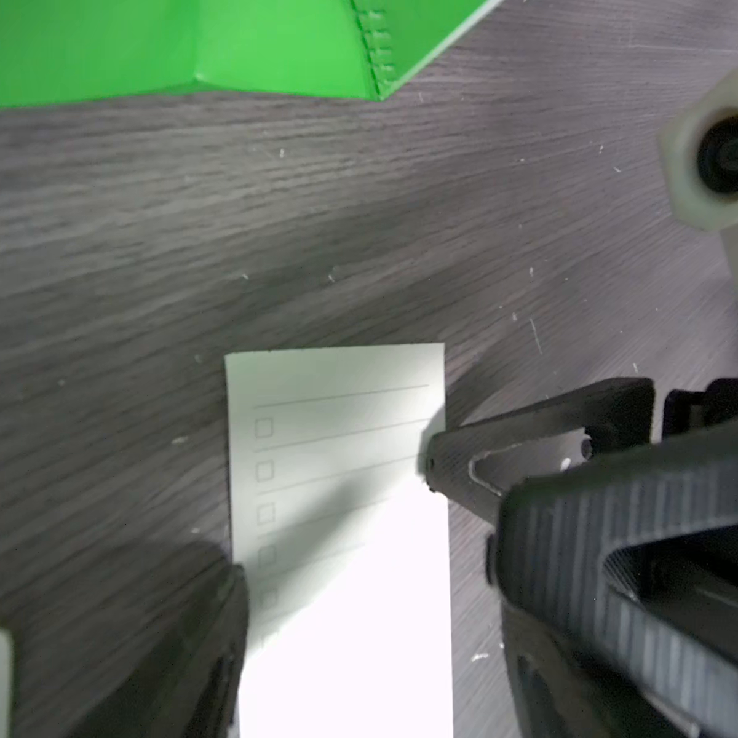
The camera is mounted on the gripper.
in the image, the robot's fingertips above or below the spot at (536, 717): above
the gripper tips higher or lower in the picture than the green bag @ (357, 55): lower
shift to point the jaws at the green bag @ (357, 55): left: 3 mm and up: 104 mm
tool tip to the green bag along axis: 63 mm
